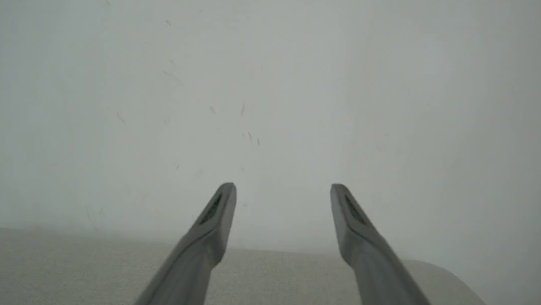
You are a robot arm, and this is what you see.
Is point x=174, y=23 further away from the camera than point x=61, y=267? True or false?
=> True
